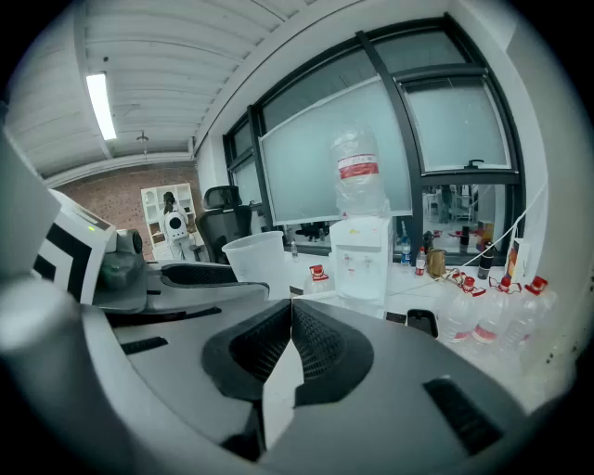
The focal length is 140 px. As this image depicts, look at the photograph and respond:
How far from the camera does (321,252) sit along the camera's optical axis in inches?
60.94

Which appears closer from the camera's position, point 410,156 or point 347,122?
point 410,156

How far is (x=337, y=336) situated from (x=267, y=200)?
1934mm

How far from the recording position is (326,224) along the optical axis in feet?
5.20

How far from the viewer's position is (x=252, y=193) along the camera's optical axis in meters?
2.11

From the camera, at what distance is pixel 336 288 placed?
82.5cm

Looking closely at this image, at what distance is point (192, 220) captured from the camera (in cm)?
257.5

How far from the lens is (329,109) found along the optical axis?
1.06 metres

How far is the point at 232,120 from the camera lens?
1.83 m

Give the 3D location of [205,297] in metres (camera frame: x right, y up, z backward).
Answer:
(-0.067, -0.046, -0.088)

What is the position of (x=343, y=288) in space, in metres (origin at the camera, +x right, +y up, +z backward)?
(0.290, -0.330, -0.805)

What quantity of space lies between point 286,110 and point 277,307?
2.07 metres

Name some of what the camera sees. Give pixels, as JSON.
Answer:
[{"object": "cup", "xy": [255, 263]}]

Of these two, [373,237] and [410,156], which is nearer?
[373,237]

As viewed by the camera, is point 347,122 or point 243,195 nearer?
point 347,122

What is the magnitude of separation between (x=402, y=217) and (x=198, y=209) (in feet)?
11.66

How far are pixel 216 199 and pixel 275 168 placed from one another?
3.173ft

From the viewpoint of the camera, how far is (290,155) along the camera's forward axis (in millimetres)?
1490
